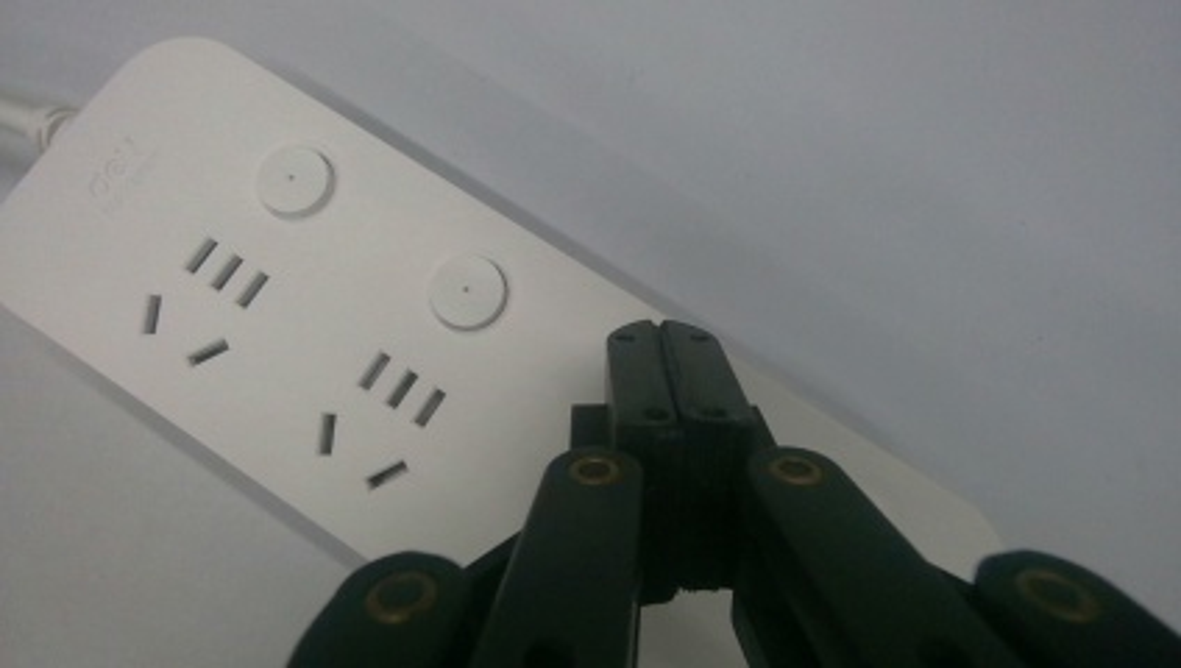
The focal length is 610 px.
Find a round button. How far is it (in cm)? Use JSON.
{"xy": [466, 290], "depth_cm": 11.5}
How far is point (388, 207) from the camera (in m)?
0.12
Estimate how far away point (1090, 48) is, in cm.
16.1
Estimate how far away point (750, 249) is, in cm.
15.0
